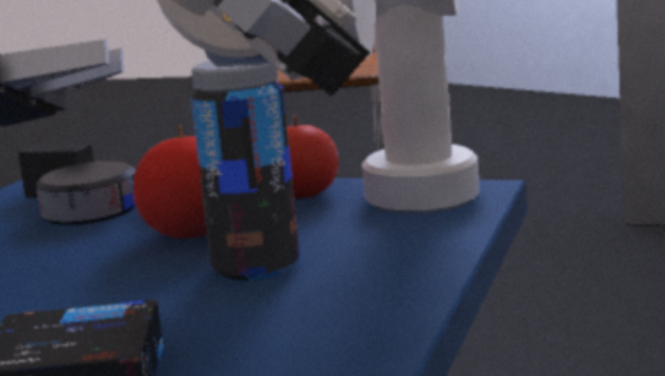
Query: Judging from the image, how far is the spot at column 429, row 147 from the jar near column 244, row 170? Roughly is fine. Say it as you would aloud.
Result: Nineteen centimetres
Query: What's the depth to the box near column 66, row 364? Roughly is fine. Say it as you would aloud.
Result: Forty-seven centimetres
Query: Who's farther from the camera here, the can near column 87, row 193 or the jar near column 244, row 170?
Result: The can
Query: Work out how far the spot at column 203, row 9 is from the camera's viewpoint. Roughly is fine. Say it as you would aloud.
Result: Twenty-three centimetres
